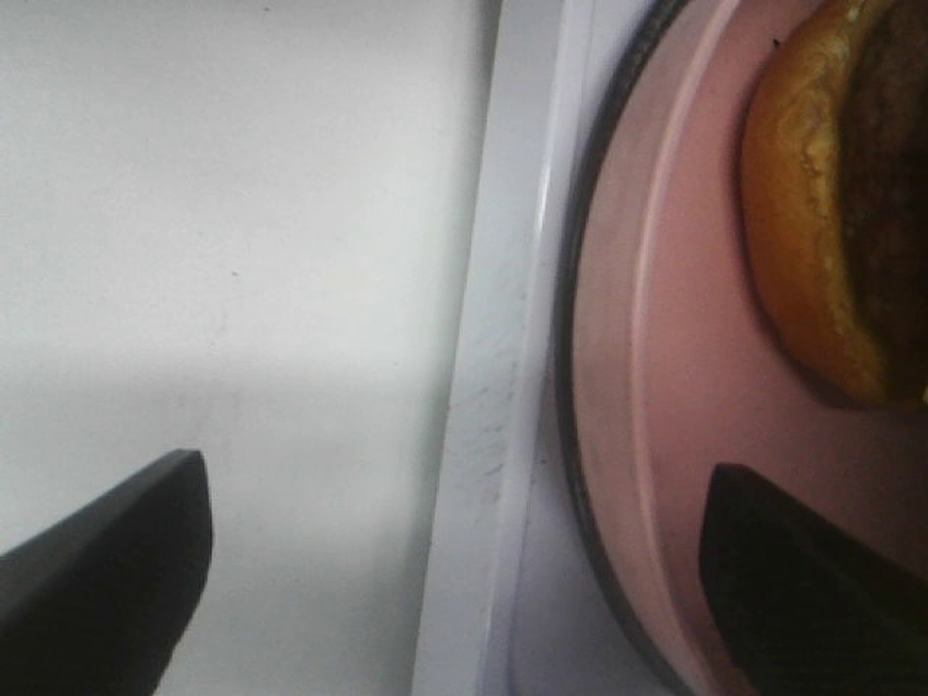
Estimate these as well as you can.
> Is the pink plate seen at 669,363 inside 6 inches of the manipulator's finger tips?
Yes
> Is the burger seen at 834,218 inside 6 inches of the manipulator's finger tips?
Yes
